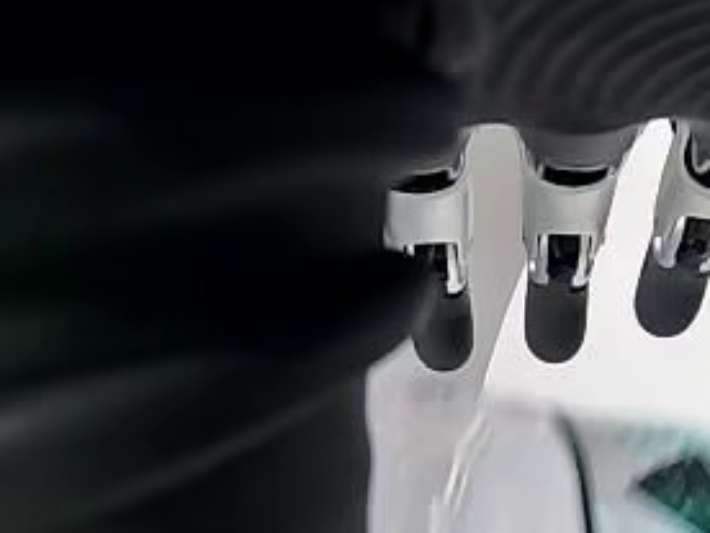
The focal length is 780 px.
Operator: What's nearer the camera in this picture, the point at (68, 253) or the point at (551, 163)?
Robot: the point at (68, 253)
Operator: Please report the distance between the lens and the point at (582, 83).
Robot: 76 mm
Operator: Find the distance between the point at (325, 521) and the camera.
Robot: 63 mm
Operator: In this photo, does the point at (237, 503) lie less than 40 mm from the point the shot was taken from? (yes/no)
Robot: no
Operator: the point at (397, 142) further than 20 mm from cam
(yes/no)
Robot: yes
